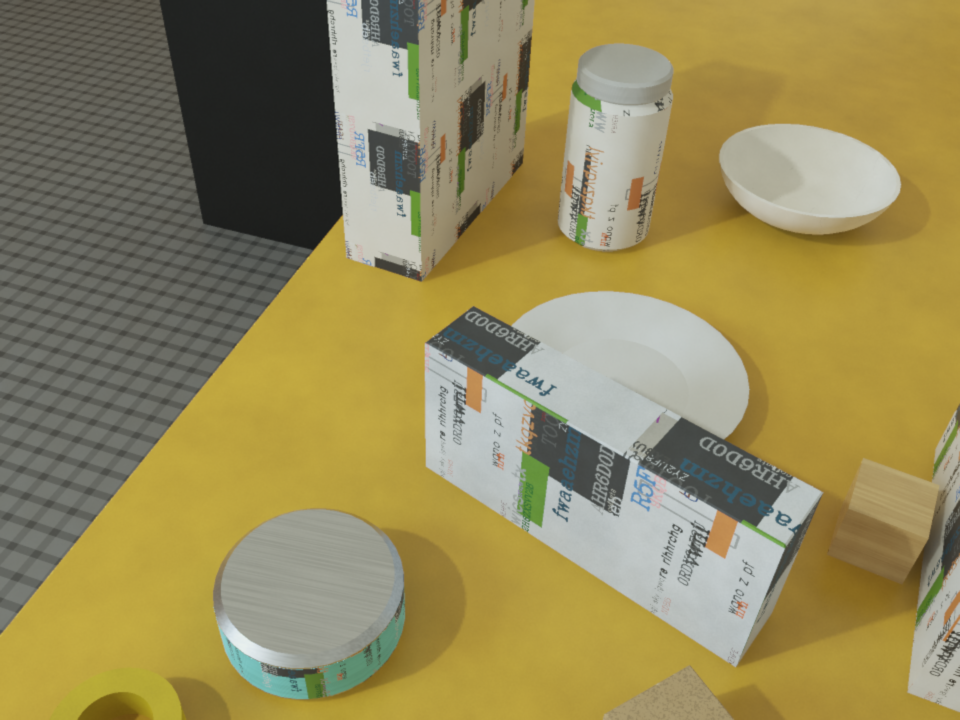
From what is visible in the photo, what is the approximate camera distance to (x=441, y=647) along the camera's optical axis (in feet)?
1.454

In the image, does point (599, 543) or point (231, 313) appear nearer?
point (599, 543)

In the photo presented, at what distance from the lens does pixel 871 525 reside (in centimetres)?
46.4

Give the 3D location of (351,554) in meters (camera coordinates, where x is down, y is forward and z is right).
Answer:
(0.089, 0.438, -0.059)

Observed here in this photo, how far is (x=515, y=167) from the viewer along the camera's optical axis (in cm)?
74.8

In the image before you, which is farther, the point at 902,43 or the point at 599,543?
the point at 902,43

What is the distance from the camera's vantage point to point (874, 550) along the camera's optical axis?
0.472 m

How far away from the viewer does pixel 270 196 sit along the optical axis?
6.297 feet

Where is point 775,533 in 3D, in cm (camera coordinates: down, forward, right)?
(7.0, 38.3, 11.9)

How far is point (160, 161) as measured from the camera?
7.273 feet

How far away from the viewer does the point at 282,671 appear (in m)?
0.402

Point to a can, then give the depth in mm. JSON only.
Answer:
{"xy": [310, 603], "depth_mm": 418}

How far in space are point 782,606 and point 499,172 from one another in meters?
0.387

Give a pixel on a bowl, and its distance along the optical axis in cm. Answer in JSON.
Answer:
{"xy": [807, 178], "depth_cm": 74.9}

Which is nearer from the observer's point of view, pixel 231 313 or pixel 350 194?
pixel 350 194

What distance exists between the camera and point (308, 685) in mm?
409

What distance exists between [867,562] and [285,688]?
0.290 m

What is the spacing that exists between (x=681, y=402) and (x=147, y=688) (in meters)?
0.325

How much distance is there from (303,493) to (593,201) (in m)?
0.284
